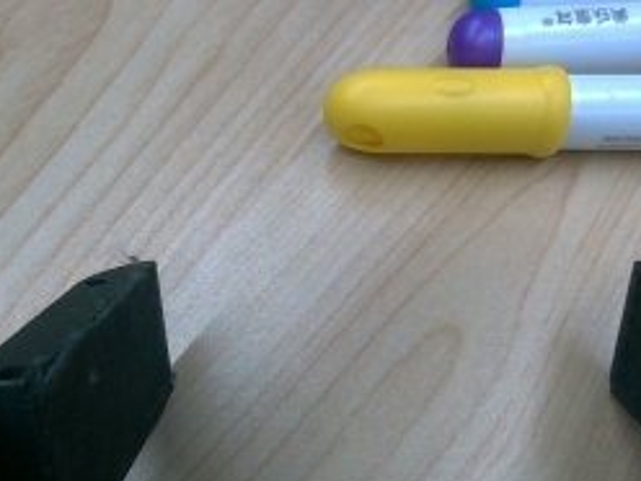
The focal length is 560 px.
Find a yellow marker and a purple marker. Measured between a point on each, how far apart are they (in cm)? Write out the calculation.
Yellow marker: pixel (399, 109), depth ≈ 10.6 cm
Purple marker: pixel (634, 34), depth ≈ 11.6 cm
Gap in the image plane ≈ 5.4 cm
Depth gap = 11.6 - 10.6 = 1.0 cm
Distance = sqrt(gap in the image plane^2 + depth gap^2) = sqrt(5.4^2 + 1.0^2) = 5.5 cm
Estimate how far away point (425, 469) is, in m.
0.093
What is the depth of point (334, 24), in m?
0.136
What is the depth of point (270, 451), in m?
0.094
